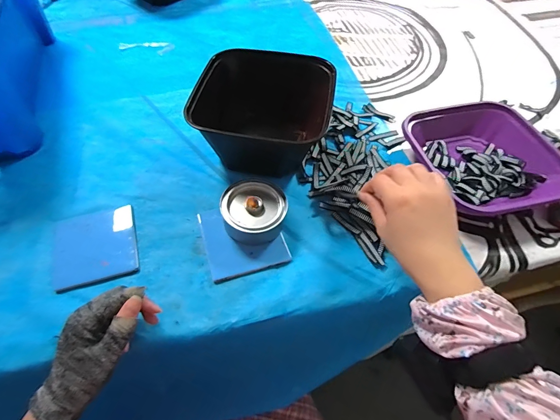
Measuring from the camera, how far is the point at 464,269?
1.074ft

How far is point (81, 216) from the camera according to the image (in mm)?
450

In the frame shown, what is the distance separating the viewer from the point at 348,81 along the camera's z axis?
2.153 ft

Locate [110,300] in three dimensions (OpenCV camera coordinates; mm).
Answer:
(-177, 95, 318)

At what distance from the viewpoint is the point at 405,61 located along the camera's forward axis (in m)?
0.714

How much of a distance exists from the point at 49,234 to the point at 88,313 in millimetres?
208

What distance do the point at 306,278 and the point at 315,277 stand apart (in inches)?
0.46

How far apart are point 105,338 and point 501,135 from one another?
0.625 m

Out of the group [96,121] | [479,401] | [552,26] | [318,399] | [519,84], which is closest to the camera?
[479,401]

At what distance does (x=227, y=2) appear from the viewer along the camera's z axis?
3.025 ft

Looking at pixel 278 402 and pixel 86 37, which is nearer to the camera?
pixel 278 402

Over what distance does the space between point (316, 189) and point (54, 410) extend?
400 millimetres

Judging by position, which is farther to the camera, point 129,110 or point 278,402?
point 129,110

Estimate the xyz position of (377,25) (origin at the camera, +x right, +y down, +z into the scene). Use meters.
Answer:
(0.230, -0.444, 0.807)

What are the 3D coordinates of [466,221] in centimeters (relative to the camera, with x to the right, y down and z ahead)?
(25.5, 1.5, 47.6)

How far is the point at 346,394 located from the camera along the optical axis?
1.164 meters

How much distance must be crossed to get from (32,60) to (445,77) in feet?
3.200

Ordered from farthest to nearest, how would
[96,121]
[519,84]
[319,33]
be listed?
[319,33] → [519,84] → [96,121]

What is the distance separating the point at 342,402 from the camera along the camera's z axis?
1159 millimetres

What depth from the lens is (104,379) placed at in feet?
1.006

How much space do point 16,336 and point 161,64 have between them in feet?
1.924

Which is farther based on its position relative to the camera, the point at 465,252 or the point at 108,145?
the point at 108,145

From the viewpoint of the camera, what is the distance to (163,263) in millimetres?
411
